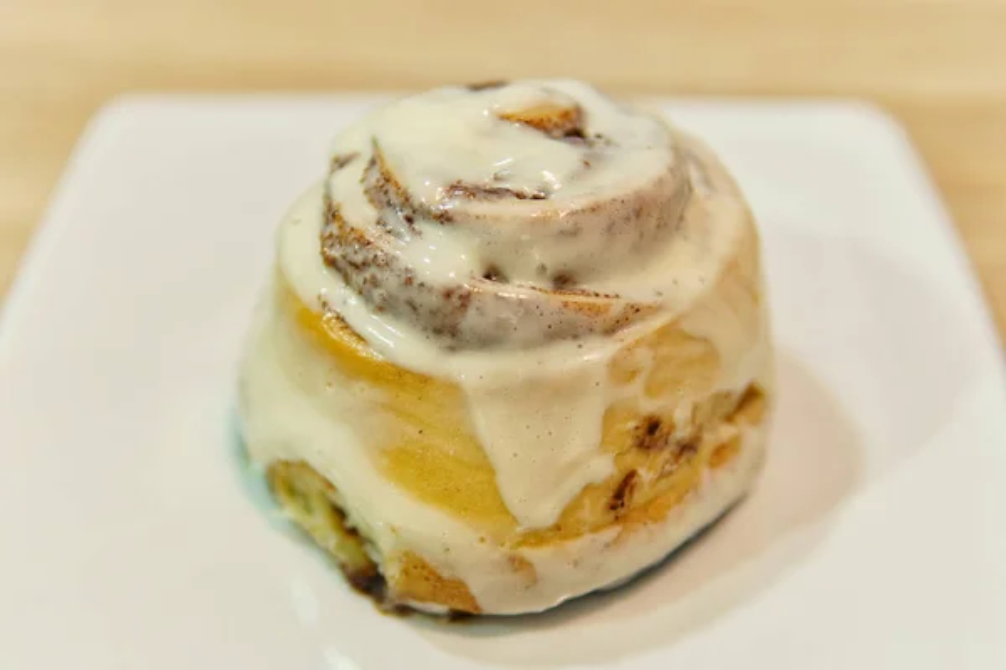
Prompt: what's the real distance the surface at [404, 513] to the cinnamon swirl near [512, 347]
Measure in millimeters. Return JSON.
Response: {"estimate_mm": 34}

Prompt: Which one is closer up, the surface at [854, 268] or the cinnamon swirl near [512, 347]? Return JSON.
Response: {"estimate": "cinnamon swirl near [512, 347]"}

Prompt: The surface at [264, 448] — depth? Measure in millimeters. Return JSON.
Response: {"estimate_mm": 283}

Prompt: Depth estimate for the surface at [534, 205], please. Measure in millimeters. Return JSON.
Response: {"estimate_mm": 258}

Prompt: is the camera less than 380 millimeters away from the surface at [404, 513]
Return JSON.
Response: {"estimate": true}

